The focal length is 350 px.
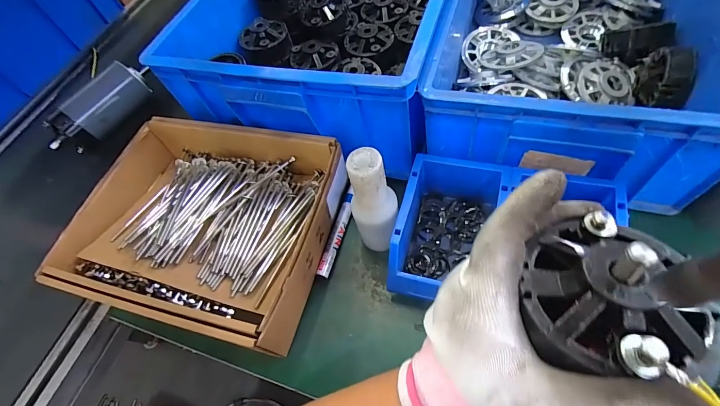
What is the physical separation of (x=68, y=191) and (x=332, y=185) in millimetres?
553

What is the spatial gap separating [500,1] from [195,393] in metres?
1.27

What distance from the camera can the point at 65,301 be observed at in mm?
598

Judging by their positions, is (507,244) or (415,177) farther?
(415,177)

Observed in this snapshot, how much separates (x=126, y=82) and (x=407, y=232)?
24.11 inches

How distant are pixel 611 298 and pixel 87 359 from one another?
0.57 meters

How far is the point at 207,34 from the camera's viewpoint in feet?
1.75

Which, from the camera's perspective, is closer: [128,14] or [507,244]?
[507,244]

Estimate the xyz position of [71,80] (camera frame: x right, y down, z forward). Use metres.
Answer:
(-0.655, -0.278, 0.802)

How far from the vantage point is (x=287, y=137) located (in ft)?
1.48

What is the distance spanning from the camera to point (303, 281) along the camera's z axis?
0.38m

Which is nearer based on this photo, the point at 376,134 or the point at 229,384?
the point at 376,134

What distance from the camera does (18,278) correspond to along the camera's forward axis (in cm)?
54.3

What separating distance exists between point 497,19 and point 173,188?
0.58m

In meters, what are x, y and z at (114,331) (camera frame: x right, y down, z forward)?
(-0.332, 0.174, 0.477)

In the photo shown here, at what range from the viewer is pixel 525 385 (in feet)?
0.49

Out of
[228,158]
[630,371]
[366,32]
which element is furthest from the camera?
[366,32]

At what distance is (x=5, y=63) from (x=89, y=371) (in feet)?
2.39

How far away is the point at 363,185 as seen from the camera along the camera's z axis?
1.075 feet

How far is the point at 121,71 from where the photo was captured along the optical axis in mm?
684

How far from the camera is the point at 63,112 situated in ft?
2.03

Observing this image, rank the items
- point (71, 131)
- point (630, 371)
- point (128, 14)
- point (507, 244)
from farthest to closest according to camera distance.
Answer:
point (128, 14) > point (71, 131) > point (507, 244) > point (630, 371)

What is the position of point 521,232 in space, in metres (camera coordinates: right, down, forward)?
(0.076, 0.014, 0.166)
